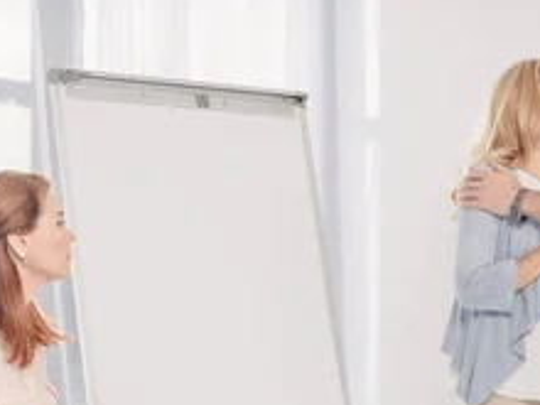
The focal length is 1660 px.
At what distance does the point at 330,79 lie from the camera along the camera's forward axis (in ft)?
16.3

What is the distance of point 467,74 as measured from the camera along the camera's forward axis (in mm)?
4628

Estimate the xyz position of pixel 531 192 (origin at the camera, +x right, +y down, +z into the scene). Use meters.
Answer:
(0.56, -0.02, 3.56)

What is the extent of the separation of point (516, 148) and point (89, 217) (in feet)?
3.20

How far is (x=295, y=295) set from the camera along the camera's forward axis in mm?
3638

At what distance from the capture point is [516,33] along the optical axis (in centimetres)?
452

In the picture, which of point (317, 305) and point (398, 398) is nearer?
point (317, 305)

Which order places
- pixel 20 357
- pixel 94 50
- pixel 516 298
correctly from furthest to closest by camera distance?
pixel 94 50 → pixel 516 298 → pixel 20 357

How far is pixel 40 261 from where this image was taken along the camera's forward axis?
320cm

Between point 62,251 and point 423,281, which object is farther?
point 423,281

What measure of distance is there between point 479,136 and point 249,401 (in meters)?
0.83

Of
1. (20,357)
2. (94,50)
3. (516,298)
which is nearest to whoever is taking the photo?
(20,357)

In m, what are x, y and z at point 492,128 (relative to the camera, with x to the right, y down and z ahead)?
(0.50, -0.17, 3.76)

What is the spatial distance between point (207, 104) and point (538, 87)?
2.43 feet

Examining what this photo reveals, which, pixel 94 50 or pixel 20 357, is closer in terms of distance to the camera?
pixel 20 357

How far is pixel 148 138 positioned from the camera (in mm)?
3571

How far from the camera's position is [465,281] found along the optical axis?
12.0 feet

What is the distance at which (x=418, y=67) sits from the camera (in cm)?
476

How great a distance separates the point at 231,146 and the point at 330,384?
562 millimetres

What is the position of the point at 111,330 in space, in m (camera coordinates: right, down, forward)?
(-0.32, 0.26, 3.42)

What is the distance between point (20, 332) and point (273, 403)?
0.66 metres

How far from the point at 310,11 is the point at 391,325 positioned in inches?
37.9

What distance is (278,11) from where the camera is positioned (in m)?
4.91
